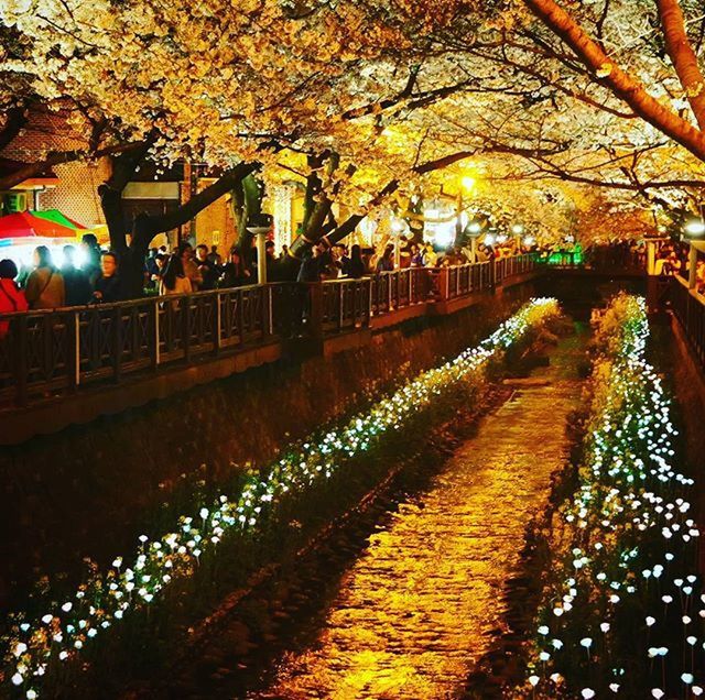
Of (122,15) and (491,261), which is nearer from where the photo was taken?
(122,15)

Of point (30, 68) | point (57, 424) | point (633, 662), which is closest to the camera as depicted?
point (633, 662)

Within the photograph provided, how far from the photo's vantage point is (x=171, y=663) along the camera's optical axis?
10062 mm

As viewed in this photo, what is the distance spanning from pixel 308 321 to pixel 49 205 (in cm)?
1016

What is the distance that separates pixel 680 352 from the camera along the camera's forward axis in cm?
2353

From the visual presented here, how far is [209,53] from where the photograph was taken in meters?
13.1

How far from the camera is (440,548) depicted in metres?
14.5

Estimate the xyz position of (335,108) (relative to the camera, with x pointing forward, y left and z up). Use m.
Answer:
(18.14, 0.26, 3.67)

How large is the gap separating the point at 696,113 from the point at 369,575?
6.48 m

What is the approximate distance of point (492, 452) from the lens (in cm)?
2048

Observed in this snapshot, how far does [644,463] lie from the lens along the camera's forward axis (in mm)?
15195

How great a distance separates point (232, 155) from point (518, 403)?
33.4 feet

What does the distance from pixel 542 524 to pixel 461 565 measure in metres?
1.88

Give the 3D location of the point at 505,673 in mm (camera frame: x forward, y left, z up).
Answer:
(10422, -1331, -2820)

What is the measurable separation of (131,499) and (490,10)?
6952mm

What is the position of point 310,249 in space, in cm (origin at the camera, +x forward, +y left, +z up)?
(2108, 75, 178)

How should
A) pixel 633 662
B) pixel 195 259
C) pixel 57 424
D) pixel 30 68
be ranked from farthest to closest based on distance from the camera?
pixel 195 259, pixel 30 68, pixel 57 424, pixel 633 662

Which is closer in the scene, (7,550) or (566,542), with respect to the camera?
(7,550)

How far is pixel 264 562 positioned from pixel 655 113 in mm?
6284

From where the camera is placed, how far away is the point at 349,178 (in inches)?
877

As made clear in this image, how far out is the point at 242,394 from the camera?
671 inches

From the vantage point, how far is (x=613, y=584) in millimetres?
10305

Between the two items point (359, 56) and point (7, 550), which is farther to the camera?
point (359, 56)
